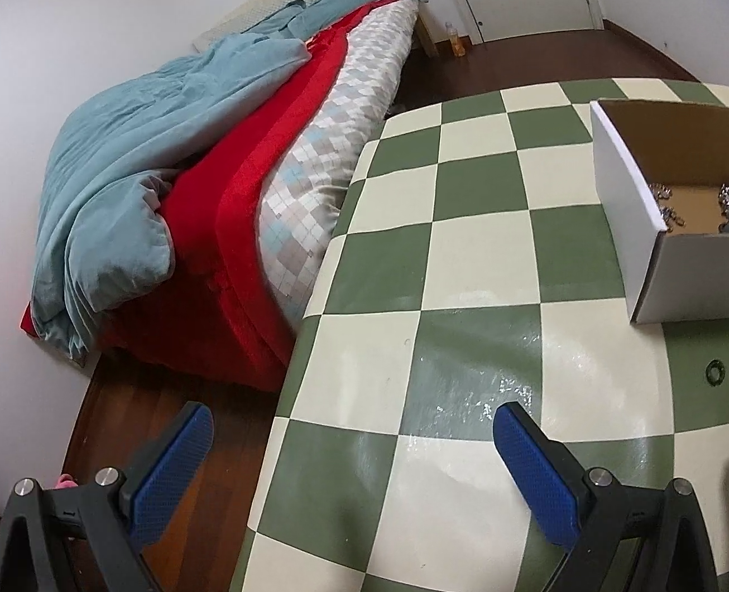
Operator: For this photo, is the spot at (445, 379) or the spot at (399, 516) closer to the camera? Tell me briefly.
Robot: The spot at (399, 516).
Operator: For this photo, is the spot at (345, 272) or the spot at (223, 185) closer to the camera? Tell me briefly.
Robot: The spot at (345, 272).
Operator: For this photo, is the spot at (551, 299) or the spot at (341, 268) closer to the camera? Tell me briefly.
Robot: The spot at (551, 299).
Operator: Distance, the spot at (556, 148) to the spot at (345, 272)? Roughly is fine. Tell me briefly.
Robot: It's about 21 centimetres.
Operator: Quick one: depth of the spot at (556, 148)? Roughly is fine. Tell me briefly.
Robot: Depth: 24 centimetres.
Operator: How much distance lies between the spot at (399, 516) and the spot at (551, 299), point to point? Roughly is fine. Tell me briefly.
Robot: ~14 centimetres
